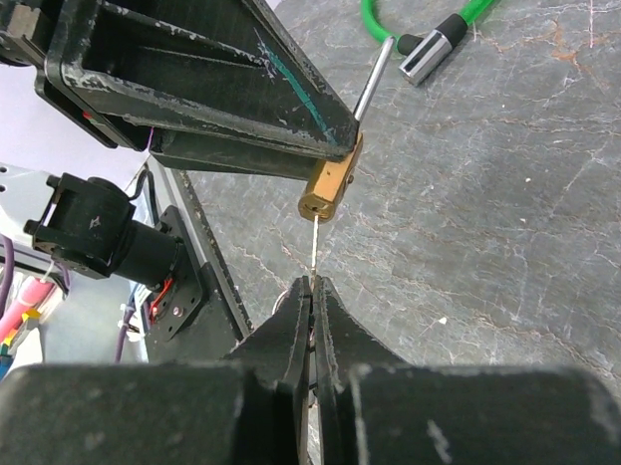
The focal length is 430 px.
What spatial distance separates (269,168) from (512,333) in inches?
6.05

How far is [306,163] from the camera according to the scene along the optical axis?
159mm

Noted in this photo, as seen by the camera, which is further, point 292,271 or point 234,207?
point 234,207

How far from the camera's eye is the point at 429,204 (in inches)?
11.52

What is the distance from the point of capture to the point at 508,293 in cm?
23.0

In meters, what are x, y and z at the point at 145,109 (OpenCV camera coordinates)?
(-0.048, -0.036, 0.125)

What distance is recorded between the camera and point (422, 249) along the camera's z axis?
28.1 centimetres

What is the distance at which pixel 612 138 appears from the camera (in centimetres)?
22.6

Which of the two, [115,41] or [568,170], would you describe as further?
[568,170]

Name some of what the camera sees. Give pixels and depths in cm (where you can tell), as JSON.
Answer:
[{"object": "thin silver key", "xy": [315, 244]}, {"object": "padlock", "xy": [329, 181], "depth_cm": 13.6}]

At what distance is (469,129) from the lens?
29.5 cm

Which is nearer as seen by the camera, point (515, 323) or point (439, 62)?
point (515, 323)

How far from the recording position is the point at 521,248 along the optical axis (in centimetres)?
23.6

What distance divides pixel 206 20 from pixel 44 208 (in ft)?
1.08

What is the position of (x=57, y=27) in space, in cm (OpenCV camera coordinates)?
(-6.8, -5.5, 11.7)

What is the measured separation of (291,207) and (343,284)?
0.368ft

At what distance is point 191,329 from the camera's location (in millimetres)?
427

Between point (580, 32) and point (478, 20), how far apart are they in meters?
0.09
